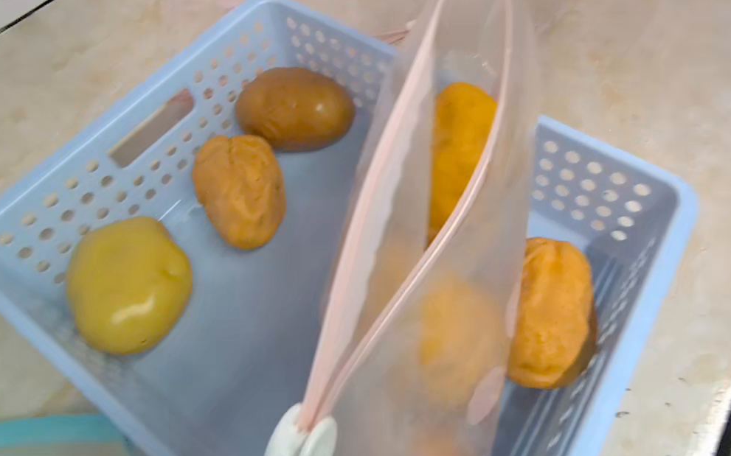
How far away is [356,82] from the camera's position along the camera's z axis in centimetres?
38.4

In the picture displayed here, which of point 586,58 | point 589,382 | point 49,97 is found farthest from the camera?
point 49,97

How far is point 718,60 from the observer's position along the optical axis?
0.397 meters

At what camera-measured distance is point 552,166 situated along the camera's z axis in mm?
306

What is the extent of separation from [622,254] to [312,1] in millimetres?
382

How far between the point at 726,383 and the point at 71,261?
0.405m

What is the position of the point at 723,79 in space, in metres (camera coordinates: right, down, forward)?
(0.310, -0.120, 0.386)

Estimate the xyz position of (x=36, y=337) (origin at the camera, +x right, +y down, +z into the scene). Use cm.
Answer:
(-15.7, 5.0, 26.8)

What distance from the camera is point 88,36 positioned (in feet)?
1.734

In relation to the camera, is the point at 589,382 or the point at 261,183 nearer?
the point at 589,382

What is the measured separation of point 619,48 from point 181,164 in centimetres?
38.4

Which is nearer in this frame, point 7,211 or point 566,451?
point 566,451

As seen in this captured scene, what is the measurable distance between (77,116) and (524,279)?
1.347 feet

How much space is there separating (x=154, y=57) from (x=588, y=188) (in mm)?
413

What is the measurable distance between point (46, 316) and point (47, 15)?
382 millimetres

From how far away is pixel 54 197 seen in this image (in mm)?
334

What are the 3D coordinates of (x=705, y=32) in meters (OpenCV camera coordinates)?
(0.316, -0.170, 0.417)

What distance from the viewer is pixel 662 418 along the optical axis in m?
0.269

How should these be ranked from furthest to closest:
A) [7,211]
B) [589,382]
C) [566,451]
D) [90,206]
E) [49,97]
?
[49,97]
[90,206]
[7,211]
[589,382]
[566,451]

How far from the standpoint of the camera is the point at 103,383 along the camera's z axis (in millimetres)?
257

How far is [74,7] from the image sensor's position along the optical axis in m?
0.558

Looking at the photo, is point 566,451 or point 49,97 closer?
point 566,451

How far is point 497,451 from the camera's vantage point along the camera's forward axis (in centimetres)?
27.3
